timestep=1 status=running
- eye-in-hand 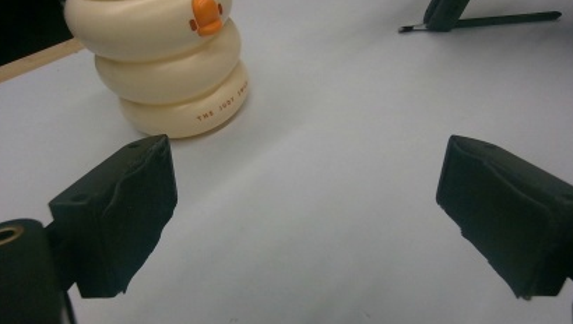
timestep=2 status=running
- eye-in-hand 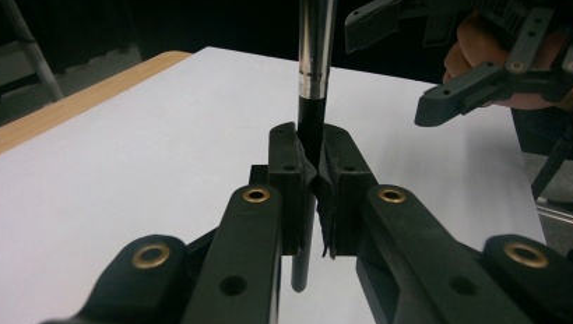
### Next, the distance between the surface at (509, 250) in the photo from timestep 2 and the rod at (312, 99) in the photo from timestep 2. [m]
about 0.06 metres

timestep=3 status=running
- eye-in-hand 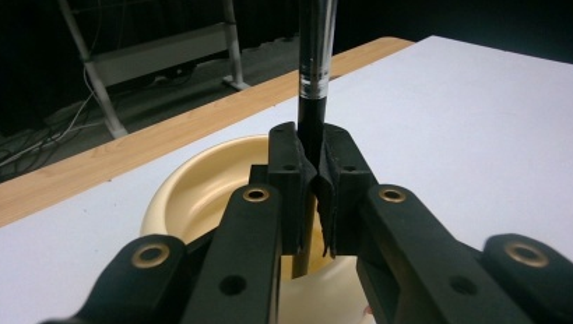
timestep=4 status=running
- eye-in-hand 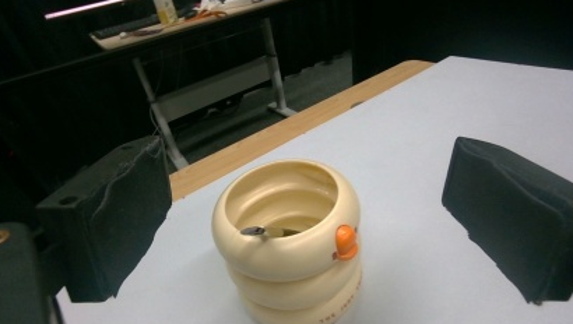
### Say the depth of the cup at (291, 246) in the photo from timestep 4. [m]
about 0.17 metres

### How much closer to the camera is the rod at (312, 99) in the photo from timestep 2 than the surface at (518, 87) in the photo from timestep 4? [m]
0.39 metres

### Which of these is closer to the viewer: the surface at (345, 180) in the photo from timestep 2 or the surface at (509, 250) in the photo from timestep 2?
the surface at (509, 250) in the photo from timestep 2

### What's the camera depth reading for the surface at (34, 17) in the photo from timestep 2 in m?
about 1.80 metres

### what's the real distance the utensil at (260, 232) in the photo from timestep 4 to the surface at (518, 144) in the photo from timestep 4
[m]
about 0.36 metres

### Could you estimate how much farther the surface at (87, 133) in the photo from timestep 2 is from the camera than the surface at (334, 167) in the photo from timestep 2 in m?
about 0.26 metres

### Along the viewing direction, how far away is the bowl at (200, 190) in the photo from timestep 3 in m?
about 0.15 metres

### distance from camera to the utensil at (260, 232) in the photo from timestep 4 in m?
about 0.16 metres

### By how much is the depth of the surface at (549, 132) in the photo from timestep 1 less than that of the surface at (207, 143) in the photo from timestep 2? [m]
0.13 metres

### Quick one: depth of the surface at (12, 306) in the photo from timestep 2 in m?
about 0.19 metres

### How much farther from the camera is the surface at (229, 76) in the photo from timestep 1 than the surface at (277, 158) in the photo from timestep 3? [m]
0.13 metres

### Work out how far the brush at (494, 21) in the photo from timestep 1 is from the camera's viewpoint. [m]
about 0.31 metres

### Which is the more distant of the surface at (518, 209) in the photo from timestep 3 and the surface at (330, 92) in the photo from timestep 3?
the surface at (330, 92) in the photo from timestep 3

